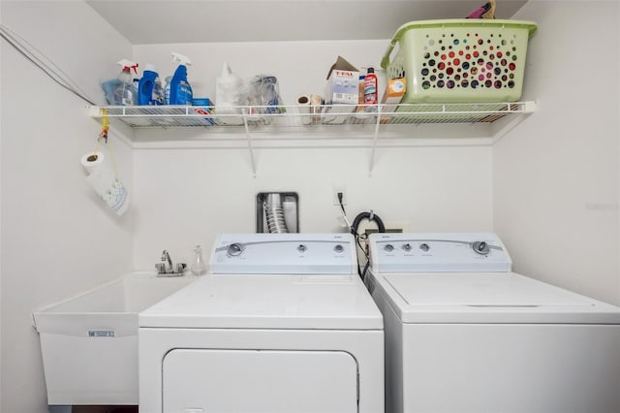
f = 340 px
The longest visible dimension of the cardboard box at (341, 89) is 0.24 meters.
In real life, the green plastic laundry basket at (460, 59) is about 0.53 meters long.
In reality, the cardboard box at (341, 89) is 0.13 meters wide.
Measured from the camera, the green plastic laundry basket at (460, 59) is 1.24 meters away.
